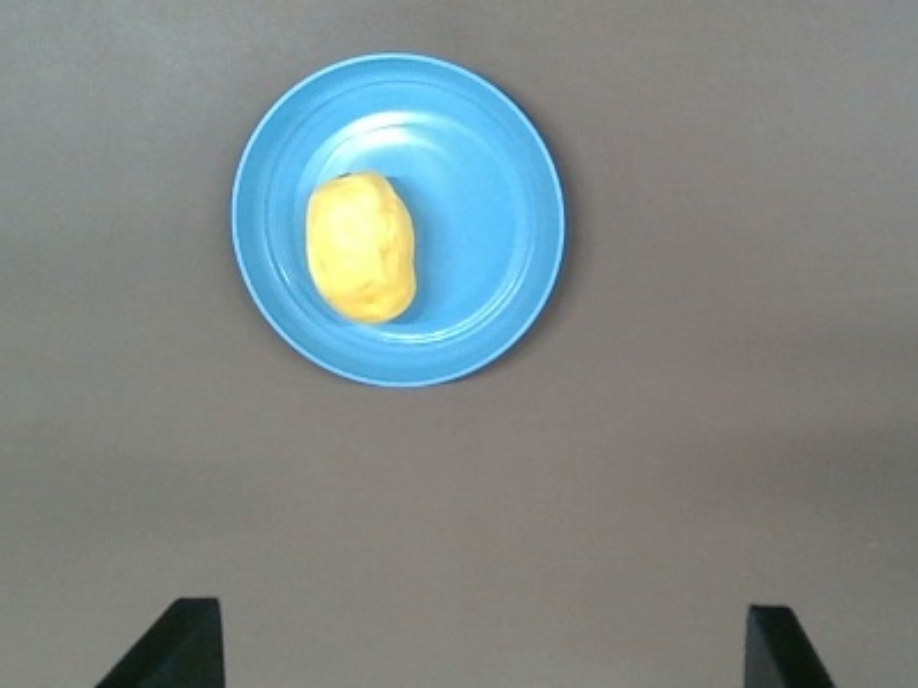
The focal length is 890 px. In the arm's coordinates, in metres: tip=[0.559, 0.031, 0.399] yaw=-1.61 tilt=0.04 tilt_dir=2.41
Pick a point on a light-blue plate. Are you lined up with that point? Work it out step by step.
Light-blue plate: pixel (415, 120)
Where the gripper would land: (541, 306)
Offset right in the image ≈ -0.075 m
Offset up in the image ≈ 0.112 m
Image right, in the arm's axes = (cos(yaw), sin(yaw)) = (cos(-1.61), sin(-1.61)) = (-0.039, -0.999)
Image up, in the arm's axes = (-sin(yaw), cos(yaw)) = (0.999, -0.039)
Move = offset right × image right + offset up × image up = -0.075 × (-0.039, -0.999) + 0.112 × (0.999, -0.039) = (0.115, 0.071) m
New position = tip + move = (0.559, 0.031) + (0.115, 0.071) = (0.674, 0.102) m
Length of the move = √(0.115² + 0.071²) = 0.135 m
Lined up (within 0.02 m)? 0.135 ≥ 0.02, so no
